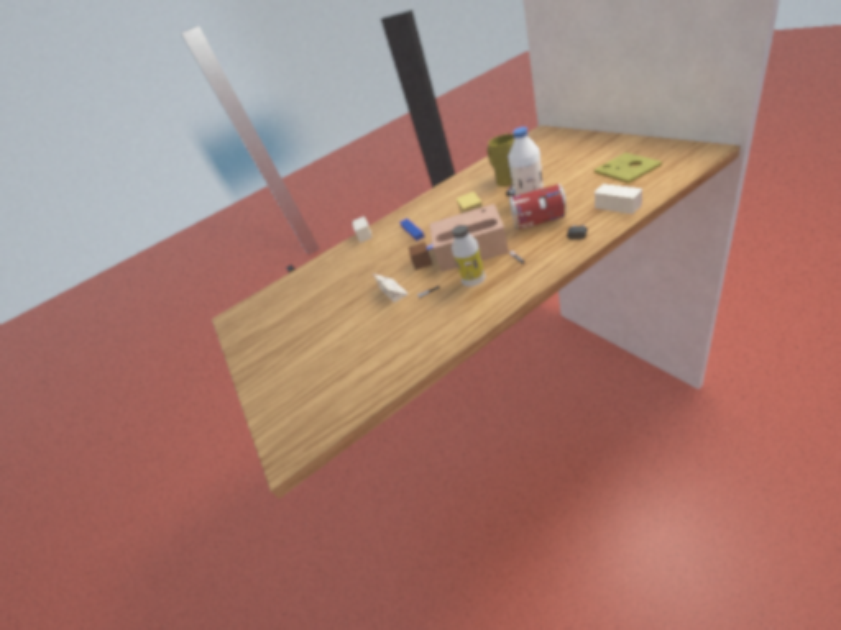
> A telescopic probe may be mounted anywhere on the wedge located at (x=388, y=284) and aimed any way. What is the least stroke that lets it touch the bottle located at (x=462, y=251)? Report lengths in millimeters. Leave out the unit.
117
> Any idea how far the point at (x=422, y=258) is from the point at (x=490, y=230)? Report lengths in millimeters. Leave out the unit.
164
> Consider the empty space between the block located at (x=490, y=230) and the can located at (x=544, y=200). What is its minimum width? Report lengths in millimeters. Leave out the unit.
32
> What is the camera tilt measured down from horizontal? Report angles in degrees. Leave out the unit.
38
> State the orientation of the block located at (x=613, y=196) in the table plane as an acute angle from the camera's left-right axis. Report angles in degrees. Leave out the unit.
49
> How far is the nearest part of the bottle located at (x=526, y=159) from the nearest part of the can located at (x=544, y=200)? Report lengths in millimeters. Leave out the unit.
38
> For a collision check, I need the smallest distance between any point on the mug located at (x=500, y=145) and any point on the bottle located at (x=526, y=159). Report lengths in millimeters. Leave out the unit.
78
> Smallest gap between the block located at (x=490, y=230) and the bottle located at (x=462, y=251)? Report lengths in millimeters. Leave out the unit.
31
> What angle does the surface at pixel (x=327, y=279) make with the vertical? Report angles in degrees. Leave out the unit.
90
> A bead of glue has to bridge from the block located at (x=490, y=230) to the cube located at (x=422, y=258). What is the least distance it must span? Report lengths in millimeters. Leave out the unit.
17
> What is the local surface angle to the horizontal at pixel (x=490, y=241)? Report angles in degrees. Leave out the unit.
89
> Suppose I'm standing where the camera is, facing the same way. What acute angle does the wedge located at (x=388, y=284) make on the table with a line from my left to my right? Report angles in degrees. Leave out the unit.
61
